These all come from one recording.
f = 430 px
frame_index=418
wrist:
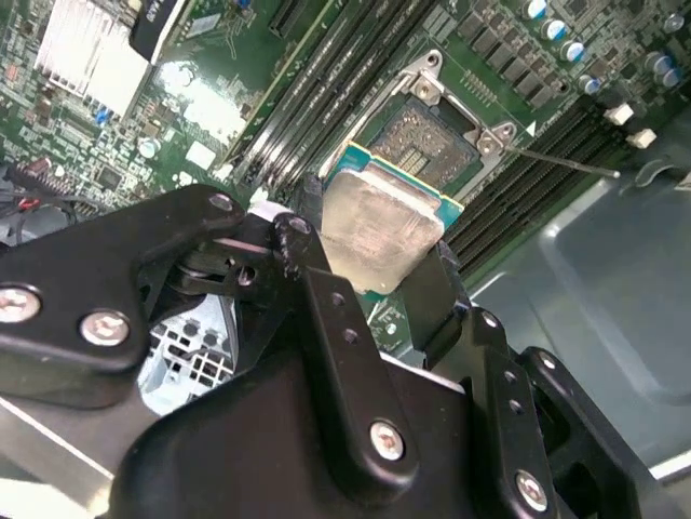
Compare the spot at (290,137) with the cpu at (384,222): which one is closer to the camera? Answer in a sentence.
Pretty sure it's the cpu at (384,222).
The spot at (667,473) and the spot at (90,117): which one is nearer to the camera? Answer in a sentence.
The spot at (667,473) is nearer the lens.
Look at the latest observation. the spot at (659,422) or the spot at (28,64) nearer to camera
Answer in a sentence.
The closer one is the spot at (659,422).
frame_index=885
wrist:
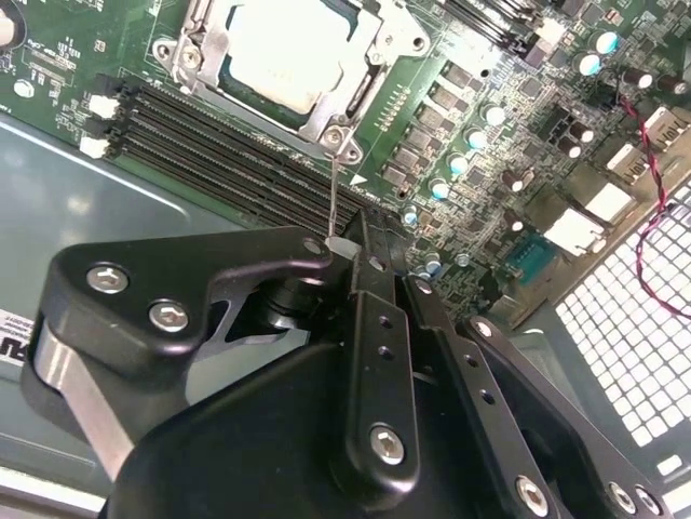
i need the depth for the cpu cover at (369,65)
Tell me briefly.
Somewhere near 180 millimetres.
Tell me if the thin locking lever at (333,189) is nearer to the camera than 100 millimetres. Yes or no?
no
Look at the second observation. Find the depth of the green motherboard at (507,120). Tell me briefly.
Around 195 millimetres.
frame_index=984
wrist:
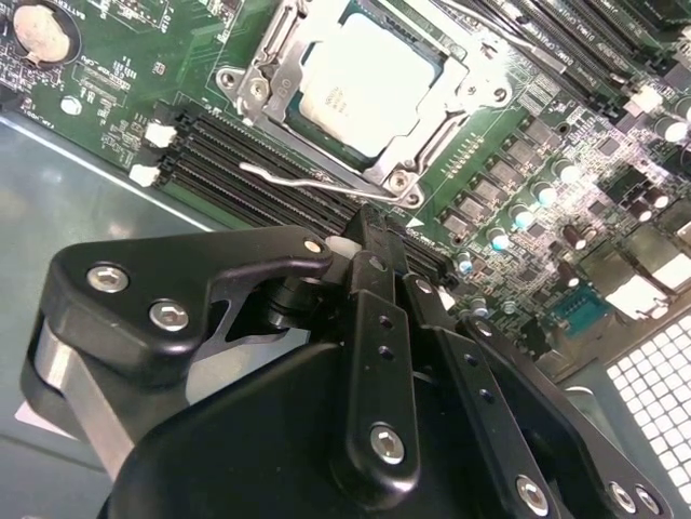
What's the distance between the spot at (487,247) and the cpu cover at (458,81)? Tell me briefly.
Estimated: 83 millimetres.
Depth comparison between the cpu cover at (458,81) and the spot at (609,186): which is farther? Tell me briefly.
the spot at (609,186)
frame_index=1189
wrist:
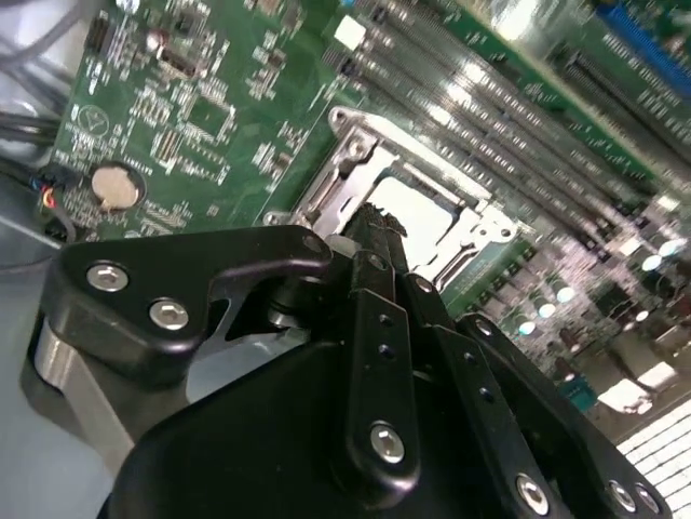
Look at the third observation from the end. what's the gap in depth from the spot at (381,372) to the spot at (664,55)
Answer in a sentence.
That's about 103 millimetres.
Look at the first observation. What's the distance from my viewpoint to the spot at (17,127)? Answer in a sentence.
It's roughly 230 millimetres from the lens.
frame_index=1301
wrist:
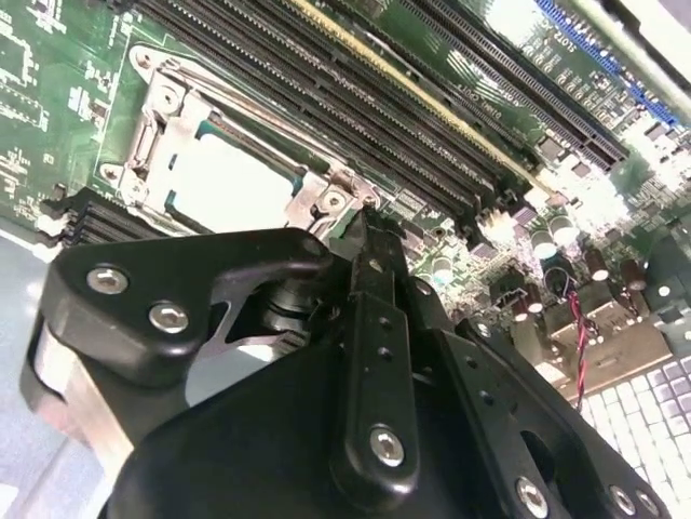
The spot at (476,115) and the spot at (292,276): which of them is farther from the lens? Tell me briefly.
The spot at (476,115).
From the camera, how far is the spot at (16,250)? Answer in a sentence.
I'd estimate 203 millimetres.
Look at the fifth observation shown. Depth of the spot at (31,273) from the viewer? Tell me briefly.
Roughly 201 millimetres from the viewpoint.
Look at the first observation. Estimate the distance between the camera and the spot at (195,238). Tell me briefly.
92 millimetres, roughly.
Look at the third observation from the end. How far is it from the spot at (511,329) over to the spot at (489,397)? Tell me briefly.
Best guess: 168 millimetres.
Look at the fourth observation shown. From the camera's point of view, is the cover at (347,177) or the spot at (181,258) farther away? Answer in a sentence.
The cover at (347,177) sits farther back.
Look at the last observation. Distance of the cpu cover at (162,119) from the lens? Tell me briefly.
157 millimetres from the camera.
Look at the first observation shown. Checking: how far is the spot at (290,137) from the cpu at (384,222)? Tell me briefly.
About 109 millimetres, straight-line.
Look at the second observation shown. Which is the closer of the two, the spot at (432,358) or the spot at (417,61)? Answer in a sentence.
It looks like the spot at (432,358) is nearer.
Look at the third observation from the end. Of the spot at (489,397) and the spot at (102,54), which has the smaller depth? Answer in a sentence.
The spot at (489,397) is nearer.
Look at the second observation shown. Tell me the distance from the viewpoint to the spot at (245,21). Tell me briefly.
Estimated at 170 millimetres.
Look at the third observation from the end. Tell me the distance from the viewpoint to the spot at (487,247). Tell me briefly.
Roughly 210 millimetres.
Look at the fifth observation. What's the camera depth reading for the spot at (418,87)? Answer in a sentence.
That's 138 millimetres.
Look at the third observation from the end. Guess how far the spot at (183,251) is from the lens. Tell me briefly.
Close to 85 millimetres.
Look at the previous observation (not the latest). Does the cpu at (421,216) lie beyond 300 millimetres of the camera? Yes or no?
no
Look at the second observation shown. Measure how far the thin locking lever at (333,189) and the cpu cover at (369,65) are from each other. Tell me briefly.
About 59 millimetres, straight-line.
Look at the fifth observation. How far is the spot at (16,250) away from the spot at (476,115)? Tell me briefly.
Around 215 millimetres.
